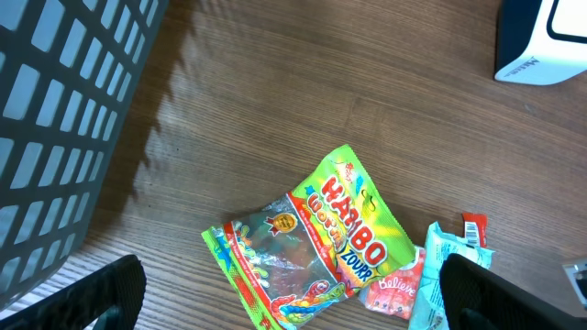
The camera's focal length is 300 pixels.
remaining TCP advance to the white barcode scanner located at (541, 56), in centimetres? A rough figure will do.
about 26 cm
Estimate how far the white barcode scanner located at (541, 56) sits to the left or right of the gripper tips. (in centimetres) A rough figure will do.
26 cm to the right
